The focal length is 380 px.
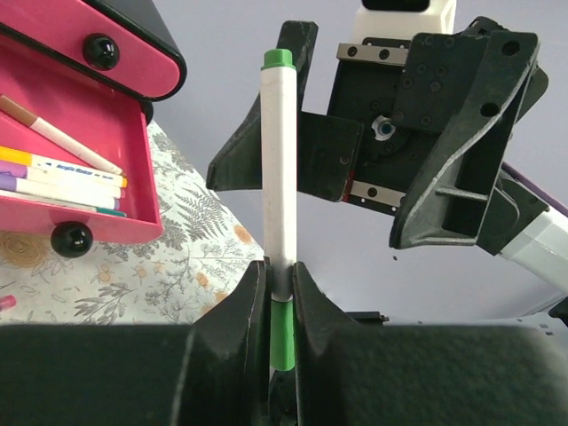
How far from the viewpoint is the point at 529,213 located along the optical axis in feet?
0.98

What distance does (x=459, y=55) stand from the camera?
19.5cm

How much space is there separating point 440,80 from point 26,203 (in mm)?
280

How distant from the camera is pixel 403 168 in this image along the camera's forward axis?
22.7 centimetres

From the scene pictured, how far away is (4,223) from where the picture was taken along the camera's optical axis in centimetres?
28.0

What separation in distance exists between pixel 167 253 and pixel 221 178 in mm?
321

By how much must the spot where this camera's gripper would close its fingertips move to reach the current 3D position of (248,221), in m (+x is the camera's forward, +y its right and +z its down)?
(0.557, -0.065, -0.005)

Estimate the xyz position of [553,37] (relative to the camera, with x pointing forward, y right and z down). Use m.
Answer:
(0.563, 0.402, -0.261)

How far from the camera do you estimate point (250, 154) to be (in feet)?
0.65

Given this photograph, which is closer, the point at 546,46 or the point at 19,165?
the point at 19,165

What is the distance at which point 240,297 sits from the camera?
10.1 cm

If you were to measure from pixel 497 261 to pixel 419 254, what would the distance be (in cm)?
13.4

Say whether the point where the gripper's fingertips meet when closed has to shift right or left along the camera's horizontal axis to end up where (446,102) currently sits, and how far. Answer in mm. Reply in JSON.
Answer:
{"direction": "right", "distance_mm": 87}

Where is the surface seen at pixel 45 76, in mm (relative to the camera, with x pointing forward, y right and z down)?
(371, -232, -133)

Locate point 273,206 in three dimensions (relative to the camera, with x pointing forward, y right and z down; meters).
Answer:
(0.143, -0.004, -0.002)

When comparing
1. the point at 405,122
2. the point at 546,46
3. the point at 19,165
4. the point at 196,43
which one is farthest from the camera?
the point at 196,43

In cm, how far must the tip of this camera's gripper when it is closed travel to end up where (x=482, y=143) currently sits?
11.9

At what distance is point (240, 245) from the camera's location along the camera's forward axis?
631 mm

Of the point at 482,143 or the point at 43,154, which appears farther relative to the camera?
the point at 43,154

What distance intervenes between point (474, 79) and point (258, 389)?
16.3 centimetres

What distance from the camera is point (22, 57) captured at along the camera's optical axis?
13.97 inches

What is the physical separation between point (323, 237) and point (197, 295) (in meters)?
0.33

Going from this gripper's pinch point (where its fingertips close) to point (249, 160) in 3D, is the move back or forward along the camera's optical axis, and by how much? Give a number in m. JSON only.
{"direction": "forward", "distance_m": 0.050}

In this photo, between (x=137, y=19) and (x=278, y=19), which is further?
(x=278, y=19)

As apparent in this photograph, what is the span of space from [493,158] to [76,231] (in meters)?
0.29

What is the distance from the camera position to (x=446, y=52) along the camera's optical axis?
197 millimetres

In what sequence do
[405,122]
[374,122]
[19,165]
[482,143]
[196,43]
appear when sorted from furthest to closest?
1. [196,43]
2. [19,165]
3. [374,122]
4. [405,122]
5. [482,143]
